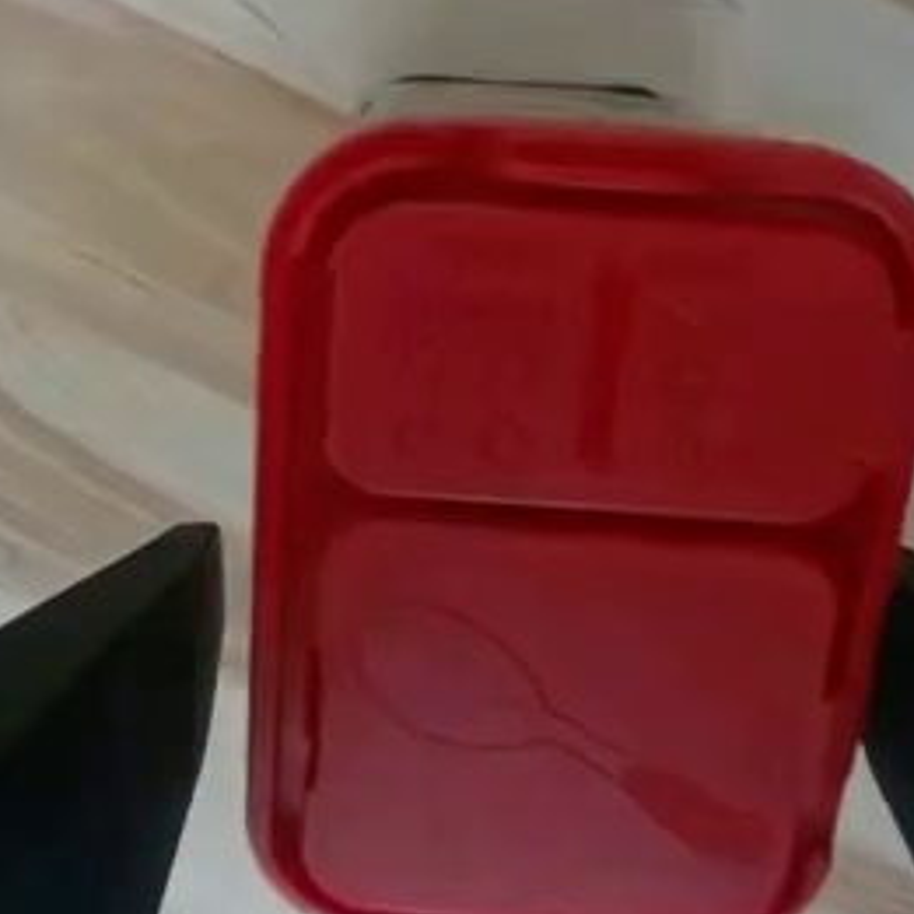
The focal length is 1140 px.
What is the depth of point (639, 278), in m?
0.074
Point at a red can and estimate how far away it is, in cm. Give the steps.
Position in the image: (590, 527)
Opposite edges: (258, 507), (897, 551)
Size in pixels = sqrt((897 - 258)^2 + (551 - 507)^2) = 641 px
Actual size: about 4.6 cm
Depth = focal length * actual size / size in pixels = 1140 * 4.6 / 641 = 8.2 cm
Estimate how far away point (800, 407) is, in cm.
7.7
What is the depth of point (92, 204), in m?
0.157
